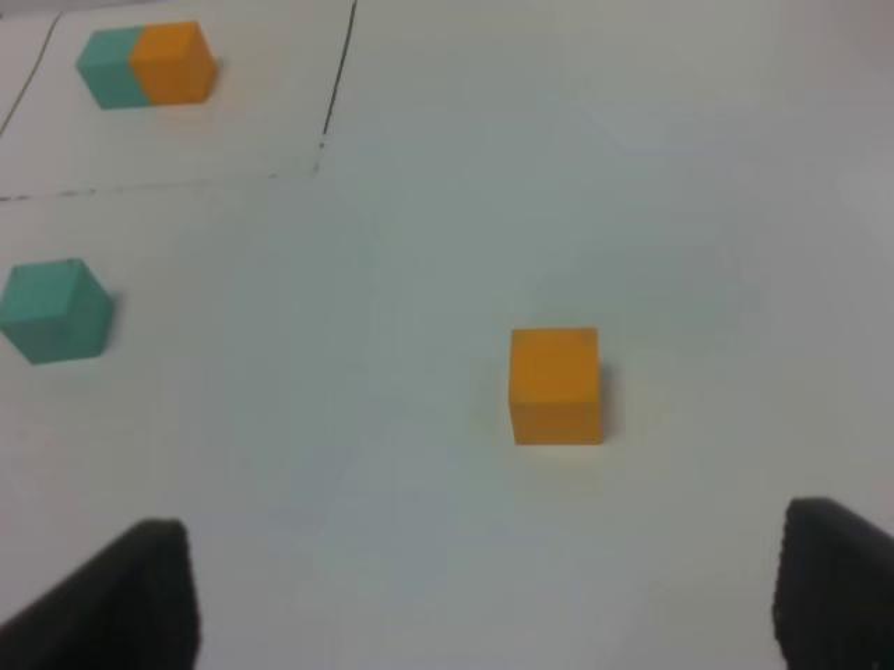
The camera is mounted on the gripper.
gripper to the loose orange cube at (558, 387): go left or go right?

right

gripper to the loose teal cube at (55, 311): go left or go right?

left

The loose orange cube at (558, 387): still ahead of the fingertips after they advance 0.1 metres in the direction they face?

yes

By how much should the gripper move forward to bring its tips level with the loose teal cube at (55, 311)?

323 millimetres

